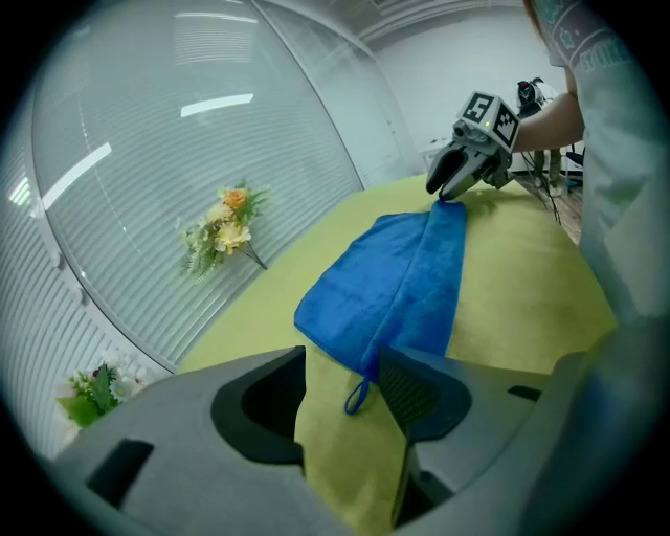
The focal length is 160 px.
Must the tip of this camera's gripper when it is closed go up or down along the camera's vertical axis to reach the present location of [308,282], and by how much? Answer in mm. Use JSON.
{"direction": "up", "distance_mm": 30}

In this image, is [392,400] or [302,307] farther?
[302,307]

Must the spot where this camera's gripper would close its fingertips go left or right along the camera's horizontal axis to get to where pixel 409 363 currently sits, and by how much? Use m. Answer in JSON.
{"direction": "right", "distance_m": 0.027}

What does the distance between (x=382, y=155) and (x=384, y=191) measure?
2.607 ft

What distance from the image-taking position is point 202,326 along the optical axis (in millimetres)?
311

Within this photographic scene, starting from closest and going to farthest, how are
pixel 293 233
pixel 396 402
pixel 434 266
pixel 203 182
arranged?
pixel 396 402
pixel 434 266
pixel 203 182
pixel 293 233

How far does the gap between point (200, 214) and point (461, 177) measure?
551mm

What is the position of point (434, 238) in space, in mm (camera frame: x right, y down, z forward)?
(132, -42, 196)

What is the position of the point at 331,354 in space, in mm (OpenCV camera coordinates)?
(-7, 83, 143)

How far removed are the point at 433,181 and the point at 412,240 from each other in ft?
0.444

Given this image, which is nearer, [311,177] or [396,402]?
[396,402]

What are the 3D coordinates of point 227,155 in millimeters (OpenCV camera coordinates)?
(-315, -323, 336)

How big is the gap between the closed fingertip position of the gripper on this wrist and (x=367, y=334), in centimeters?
4.0

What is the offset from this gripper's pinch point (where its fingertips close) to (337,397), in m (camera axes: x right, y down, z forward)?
(-0.009, 0.054, 0.001)

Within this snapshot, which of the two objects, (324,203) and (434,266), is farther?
(324,203)

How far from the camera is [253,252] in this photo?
0.413 meters

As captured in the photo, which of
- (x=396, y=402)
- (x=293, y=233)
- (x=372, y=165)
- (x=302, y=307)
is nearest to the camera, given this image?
(x=396, y=402)

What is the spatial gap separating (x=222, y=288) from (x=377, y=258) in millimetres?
387

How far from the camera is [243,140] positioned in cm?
36.0

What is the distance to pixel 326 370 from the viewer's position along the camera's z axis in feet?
0.444

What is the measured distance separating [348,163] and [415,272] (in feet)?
2.605

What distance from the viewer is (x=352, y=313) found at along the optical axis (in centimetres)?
17.1

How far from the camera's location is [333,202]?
66.8 centimetres

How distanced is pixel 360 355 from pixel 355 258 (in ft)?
0.512

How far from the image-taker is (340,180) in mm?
701

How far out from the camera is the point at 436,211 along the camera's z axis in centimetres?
23.2

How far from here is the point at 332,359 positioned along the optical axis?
0.464 ft
